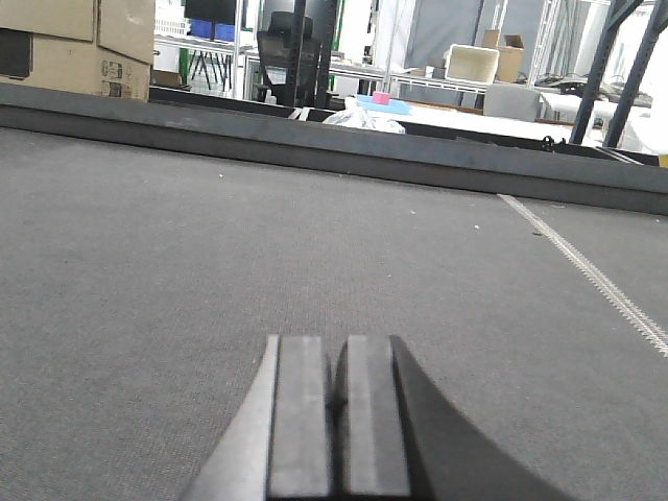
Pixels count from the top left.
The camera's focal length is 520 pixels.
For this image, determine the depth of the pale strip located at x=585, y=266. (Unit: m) About 0.644 meters from the camera.
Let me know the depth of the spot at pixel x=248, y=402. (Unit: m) Close to 0.094 meters.
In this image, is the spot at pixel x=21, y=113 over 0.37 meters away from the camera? yes
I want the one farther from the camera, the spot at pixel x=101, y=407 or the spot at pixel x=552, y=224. The spot at pixel x=552, y=224 is further.
